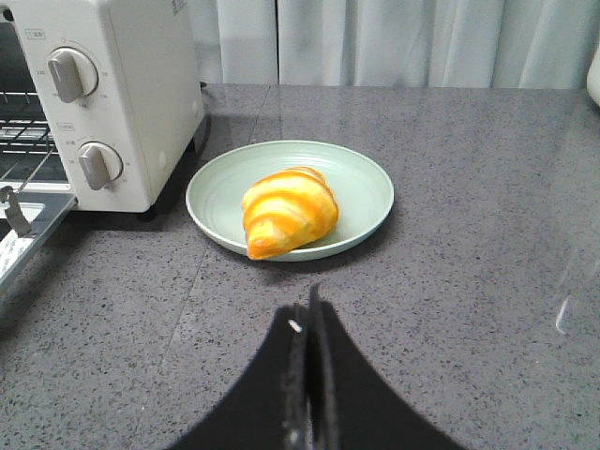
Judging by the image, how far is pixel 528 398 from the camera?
11.45 inches

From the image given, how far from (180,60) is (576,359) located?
426 millimetres

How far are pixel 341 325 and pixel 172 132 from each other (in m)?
0.390

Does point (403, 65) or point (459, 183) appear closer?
point (459, 183)

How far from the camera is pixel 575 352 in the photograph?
0.318 m

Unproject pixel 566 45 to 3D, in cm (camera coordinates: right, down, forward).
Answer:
(39.0, -24.4, 67.3)

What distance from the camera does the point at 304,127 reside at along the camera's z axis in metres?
0.612

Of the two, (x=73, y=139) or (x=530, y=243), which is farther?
(x=530, y=243)

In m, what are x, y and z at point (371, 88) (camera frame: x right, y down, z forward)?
(0.116, -0.196, 0.721)

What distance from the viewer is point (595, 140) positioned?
1.876 ft

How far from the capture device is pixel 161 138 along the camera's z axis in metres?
0.424

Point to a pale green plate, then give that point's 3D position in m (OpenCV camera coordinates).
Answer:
(361, 183), at (0.066, -0.032, 0.474)

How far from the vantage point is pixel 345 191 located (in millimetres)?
469

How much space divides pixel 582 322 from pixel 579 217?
0.461 ft

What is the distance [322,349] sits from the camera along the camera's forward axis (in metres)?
0.089

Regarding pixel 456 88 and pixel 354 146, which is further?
pixel 456 88

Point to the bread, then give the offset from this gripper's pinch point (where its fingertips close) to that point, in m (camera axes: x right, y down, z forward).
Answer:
[288,212], offset (-0.010, -0.033, 0.241)

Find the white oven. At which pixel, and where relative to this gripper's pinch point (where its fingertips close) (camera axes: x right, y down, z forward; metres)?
[123, 94], offset (-0.133, -0.122, 0.231)

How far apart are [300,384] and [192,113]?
47.0cm

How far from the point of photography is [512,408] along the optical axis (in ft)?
0.937
